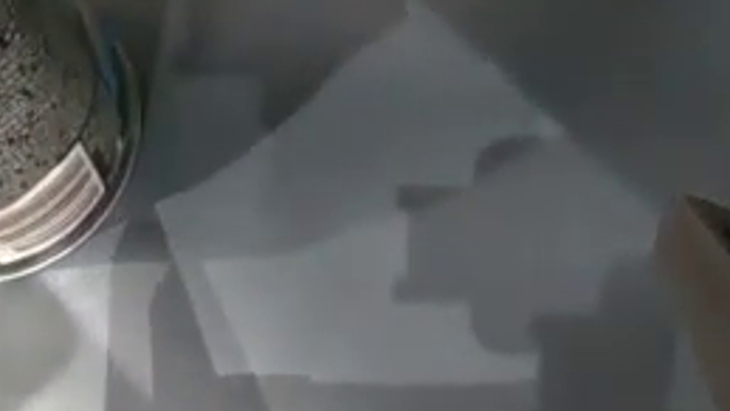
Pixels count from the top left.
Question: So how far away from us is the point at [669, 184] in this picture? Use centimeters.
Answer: 19.9 cm

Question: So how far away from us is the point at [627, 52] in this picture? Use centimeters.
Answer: 20.3 cm

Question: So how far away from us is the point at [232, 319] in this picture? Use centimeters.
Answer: 19.2 cm

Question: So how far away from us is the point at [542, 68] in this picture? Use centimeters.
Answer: 20.3 cm

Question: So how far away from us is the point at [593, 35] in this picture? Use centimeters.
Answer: 20.4 cm

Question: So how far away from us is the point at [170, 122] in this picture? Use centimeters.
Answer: 19.8 cm

